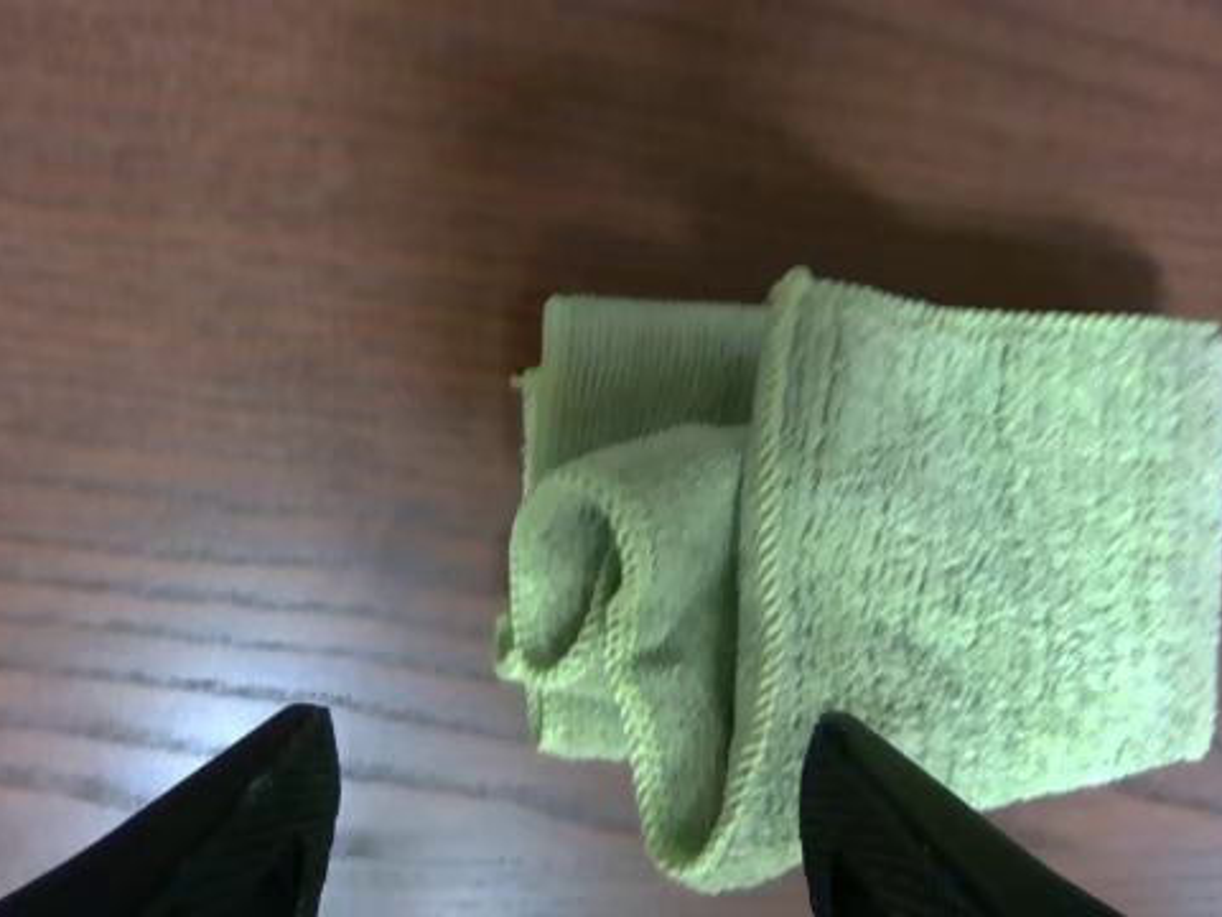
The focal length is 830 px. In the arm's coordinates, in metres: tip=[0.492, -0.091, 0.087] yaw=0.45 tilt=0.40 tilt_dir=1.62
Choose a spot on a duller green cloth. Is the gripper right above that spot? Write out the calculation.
Duller green cloth: pixel (871, 513)
Spot straight below the gripper: (505, 614)
Error right in the image: about 0.063 m
Error up in the image: about 0.021 m
Image right, in the arm's axes = (cos(yaw), sin(yaw)) = (cos(0.45), sin(0.45)) = (0.900, 0.435)
Image up, in the arm's axes = (-sin(yaw), cos(yaw)) = (-0.435, 0.900)
Move = error right * image right + error up * image up = 0.063 * (0.900, 0.435) + 0.021 * (-0.435, 0.900) = (0.048, 0.046) m
Goal = tip + move = (0.492, -0.091) + (0.048, 0.046) = (0.540, -0.045) m
Length of the move = sqrt(0.048^2 + 0.046^2) = 0.066 m
Lined up (within 0.02 m)? 0.066 >= 0.02, so no
